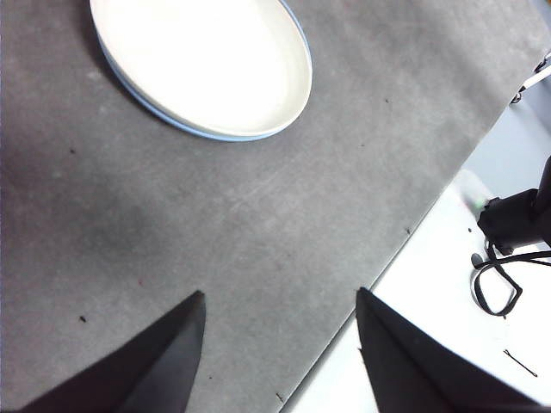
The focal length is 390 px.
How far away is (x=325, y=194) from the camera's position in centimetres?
39.3

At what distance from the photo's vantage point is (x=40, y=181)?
0.28 meters

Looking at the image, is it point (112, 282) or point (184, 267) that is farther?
point (184, 267)

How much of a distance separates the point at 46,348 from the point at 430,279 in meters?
0.35

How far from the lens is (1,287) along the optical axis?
0.818ft

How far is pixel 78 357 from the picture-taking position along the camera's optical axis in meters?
0.26

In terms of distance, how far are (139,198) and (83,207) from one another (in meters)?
0.04

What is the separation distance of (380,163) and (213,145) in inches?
7.62

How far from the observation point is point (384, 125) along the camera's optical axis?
0.46 m

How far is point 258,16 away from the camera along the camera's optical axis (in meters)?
0.41

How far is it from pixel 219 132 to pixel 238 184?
0.160ft

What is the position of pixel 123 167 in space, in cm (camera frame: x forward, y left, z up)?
(30.7, 12.4, 3.1)

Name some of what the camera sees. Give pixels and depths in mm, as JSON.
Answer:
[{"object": "white plate", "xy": [207, 60], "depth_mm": 369}, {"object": "desk", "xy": [259, 216], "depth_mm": 351}, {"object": "blue plate", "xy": [164, 117], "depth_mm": 322}]

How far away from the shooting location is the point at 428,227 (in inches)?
17.44

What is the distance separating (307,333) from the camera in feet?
1.11

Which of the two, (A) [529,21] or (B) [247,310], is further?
(A) [529,21]

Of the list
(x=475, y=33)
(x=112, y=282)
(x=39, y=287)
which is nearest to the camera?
(x=39, y=287)

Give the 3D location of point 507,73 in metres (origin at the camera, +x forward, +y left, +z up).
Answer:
(0.627, -0.360, 0.213)
